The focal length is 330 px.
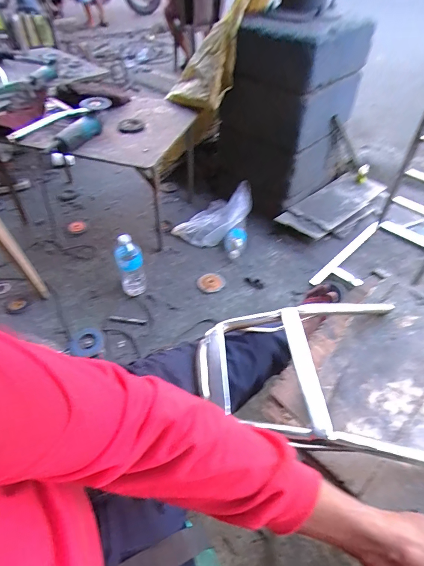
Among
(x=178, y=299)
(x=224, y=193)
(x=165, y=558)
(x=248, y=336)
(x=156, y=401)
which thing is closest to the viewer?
(x=156, y=401)

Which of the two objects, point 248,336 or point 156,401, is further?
point 248,336

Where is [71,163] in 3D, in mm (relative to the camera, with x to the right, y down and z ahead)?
(-779, -665, 1846)

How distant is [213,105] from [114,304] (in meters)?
0.829

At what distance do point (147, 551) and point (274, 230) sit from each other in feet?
4.083

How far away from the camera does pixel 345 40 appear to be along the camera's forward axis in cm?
106.9

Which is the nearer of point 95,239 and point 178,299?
point 178,299

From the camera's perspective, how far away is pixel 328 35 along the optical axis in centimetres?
102.4

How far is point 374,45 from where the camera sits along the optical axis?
2.250 metres

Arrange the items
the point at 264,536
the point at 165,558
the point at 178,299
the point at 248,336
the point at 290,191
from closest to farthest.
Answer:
the point at 165,558
the point at 248,336
the point at 264,536
the point at 178,299
the point at 290,191

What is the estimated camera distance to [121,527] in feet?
1.137

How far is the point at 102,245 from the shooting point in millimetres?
1412

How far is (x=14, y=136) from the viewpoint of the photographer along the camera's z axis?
1055 mm

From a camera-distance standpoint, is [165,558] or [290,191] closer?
[165,558]

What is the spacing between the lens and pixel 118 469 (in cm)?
26.7

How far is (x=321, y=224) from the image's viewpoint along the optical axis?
135.3 cm

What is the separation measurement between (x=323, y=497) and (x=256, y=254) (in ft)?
3.658

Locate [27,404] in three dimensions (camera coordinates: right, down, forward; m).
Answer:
(-0.111, 0.073, 0.200)

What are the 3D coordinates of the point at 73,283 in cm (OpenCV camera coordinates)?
(-53.7, 0.1, 129.2)

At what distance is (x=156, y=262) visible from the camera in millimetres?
1342

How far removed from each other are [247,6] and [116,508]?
1.400 metres

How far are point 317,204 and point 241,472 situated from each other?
1297mm

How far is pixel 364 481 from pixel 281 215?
3.570ft
